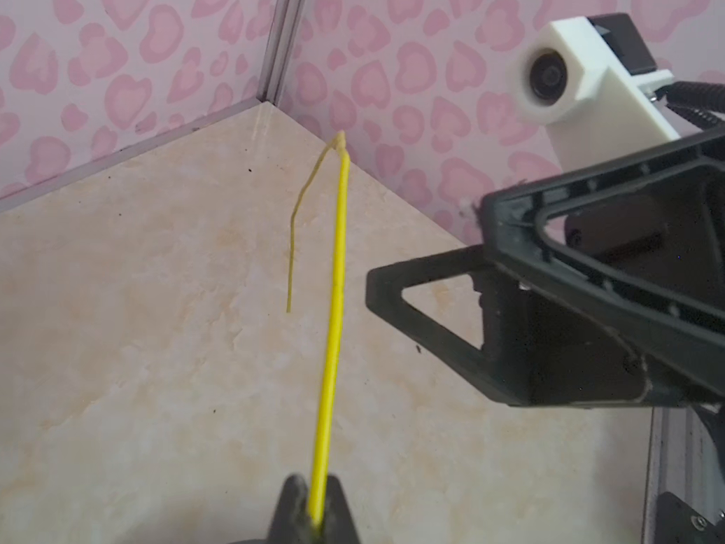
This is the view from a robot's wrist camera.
Of point <365, 402> and point <345, 46>, the one sitting further away is point <345, 46>.
In camera coordinates, point <562, 45> has a depth of 18.9 cm.
The distance between the lens and point <231, 216> is 58.9 cm.
Of point <262, 108> and point <441, 462>, the shallower in depth is point <441, 462>.
Judging by eye, point <376, 13> is 69.8 cm from the camera.
Point <365, 402> lies at a distance from point <562, 45> of about 38.4 cm.
Point <441, 462> and point <231, 216> are 35.9 cm apart.
